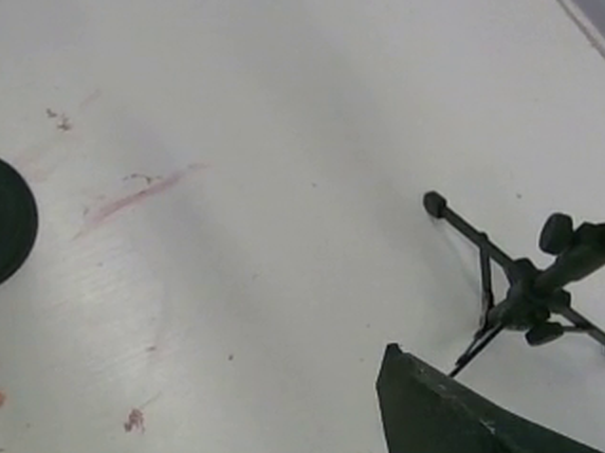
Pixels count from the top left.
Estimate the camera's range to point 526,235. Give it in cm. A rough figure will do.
58
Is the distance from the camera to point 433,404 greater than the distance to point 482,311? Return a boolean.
False
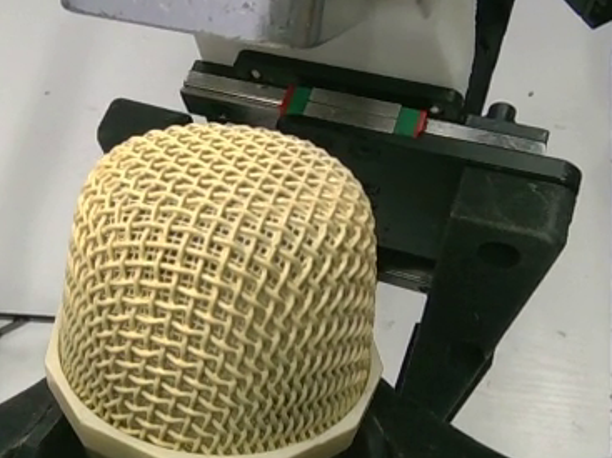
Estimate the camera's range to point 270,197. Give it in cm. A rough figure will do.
9
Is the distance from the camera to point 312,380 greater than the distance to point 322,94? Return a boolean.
False
